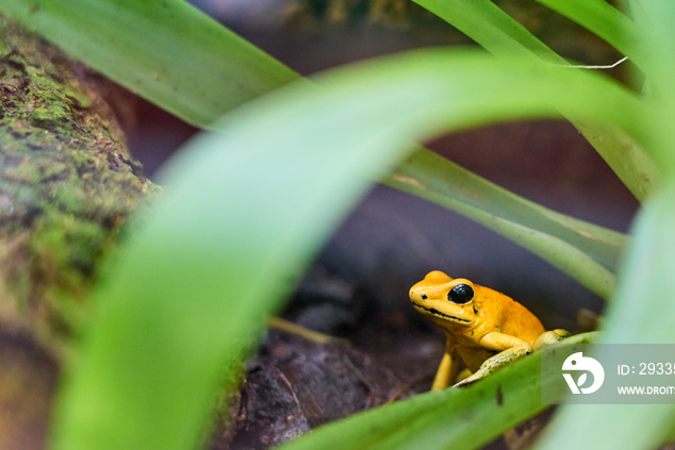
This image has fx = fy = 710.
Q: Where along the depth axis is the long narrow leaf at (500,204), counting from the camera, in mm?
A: Around 190 mm.
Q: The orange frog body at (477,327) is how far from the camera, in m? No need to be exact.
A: Its depth is about 0.20 m.
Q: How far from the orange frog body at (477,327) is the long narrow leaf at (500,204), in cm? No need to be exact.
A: Approximately 3 cm.
